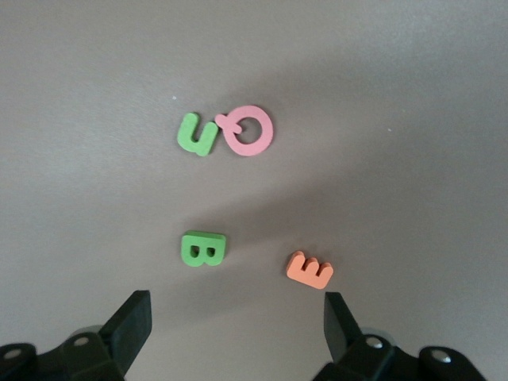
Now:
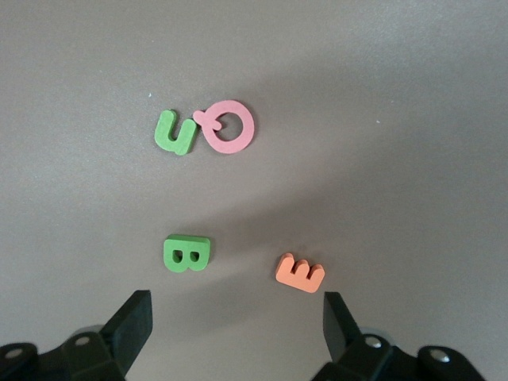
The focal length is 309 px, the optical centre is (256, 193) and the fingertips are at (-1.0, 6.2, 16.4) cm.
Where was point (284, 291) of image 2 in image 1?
[294, 287]
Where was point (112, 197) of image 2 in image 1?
[133, 193]
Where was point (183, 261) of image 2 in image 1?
[200, 256]
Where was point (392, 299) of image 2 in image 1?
[395, 298]
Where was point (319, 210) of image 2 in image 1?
[330, 212]
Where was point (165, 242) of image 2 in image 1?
[183, 238]
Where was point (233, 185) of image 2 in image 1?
[250, 185]
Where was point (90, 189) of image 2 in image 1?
[113, 185]
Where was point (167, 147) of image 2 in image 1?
[189, 148]
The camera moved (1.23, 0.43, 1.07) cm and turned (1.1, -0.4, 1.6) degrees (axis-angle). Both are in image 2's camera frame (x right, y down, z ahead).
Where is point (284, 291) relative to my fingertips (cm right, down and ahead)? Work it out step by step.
In image 1: (294, 287)
Lens distortion: small
Corrected for the turn = (294, 287) rotated by (-1.1, 0.4, -1.6) degrees = (299, 292)
Shift in x = 299 - 284 = 15 px
Pixels from centre = 299 - 256 = 43 px
Depth = (focal length × move right - pixels from centre × move ahead) / shift = (309 × 1.23 - 43 × 1.07) / 15 = (380.07 - 46.01) / 15 = 334.06 / 15 = 22.3 cm
Right of the camera = (x - centre x) × depth / focal length = (284 - 256) × 22.3 / 309 = 2.0 cm
Down from the camera = (y - centre y) × depth / focal length = (291 - 193) × 22.3 / 309 = 7.1 cm
From the fingertips = (right, down, depth) - fingertips = (2.0, 7.1, 22.3) - (-1.0, 6.2, 16.4) = (3.0, 0.9, 5.9) cm
Would the fingertips close on that exact spot? no
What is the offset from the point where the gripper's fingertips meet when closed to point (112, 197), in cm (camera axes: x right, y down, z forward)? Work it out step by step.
In image 1: (133, 193)
Lens distortion: small
Corrected for the turn = (133, 193) rotated by (-1.1, 0.4, -1.6) degrees = (136, 202)
Shift in x = 136 - 112 = 24 px
Pixels from centre = 136 - 256 = -120 px
Depth = (focal length × move right - pixels from centre × move ahead) / shift = (309 × 1.23 - (-120) × 1.07) / 24 = (380.07 - (-128.4)) / 24 = 508.47 / 24 = 21.2 cm
Right of the camera = (x - centre x) × depth / focal length = (112 - 256) × 21.2 / 309 = -9.9 cm
Down from the camera = (y - centre y) × depth / focal length = (197 - 193) × 21.2 / 309 = 0.3 cm
From the fingertips = (right, down, depth) - fingertips = (-9.9, 0.3, 21.2) - (-1.0, 6.2, 16.4) = (-8.9, -5.9, 4.8) cm
Would the fingertips close on that exact spot? no
